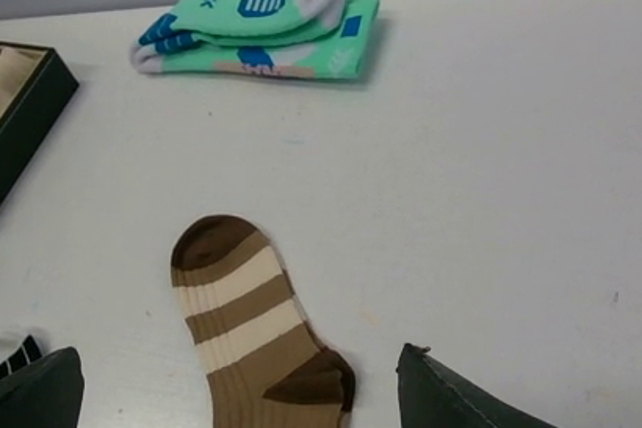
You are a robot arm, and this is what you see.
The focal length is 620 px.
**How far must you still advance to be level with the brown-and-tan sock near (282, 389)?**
12.5 cm.

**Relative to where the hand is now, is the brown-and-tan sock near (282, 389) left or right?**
Right.

